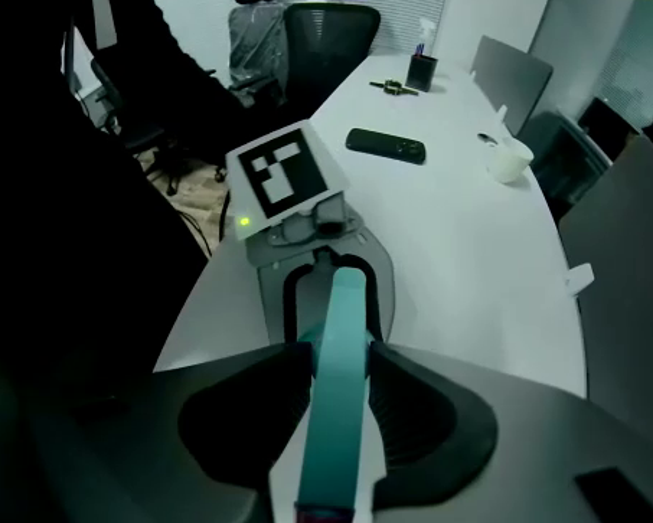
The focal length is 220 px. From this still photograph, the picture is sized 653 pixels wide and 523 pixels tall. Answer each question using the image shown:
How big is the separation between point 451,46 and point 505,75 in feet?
2.475

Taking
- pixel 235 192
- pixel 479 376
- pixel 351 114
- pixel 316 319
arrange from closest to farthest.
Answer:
pixel 479 376 → pixel 235 192 → pixel 316 319 → pixel 351 114

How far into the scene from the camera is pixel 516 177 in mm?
377

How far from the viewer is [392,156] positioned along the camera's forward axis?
39.1cm

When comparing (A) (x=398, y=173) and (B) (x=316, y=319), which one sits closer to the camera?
(B) (x=316, y=319)

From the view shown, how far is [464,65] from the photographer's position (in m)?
0.882

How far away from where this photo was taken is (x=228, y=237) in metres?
0.305

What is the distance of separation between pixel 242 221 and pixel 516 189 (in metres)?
0.532

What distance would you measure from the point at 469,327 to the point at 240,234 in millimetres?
278

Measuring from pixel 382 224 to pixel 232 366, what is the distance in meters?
0.289

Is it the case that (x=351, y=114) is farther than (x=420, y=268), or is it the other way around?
(x=351, y=114)

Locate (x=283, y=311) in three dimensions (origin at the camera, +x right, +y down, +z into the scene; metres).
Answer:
(-0.036, 0.043, 0.182)

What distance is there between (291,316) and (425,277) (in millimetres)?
183

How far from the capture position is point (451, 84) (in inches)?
26.64

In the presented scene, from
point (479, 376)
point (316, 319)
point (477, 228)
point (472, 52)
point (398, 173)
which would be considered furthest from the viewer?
point (472, 52)

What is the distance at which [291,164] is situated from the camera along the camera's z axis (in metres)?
0.144

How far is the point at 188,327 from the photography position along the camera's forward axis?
243 millimetres

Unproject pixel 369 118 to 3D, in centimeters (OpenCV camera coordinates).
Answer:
(10.7, -35.9, 47.3)

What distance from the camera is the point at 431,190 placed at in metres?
0.351

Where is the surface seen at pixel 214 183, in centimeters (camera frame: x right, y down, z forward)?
(-83.1, -55.2, 144.2)

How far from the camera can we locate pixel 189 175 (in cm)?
149.6

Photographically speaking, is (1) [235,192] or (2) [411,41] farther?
(2) [411,41]

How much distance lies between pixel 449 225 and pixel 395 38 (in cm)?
143.6
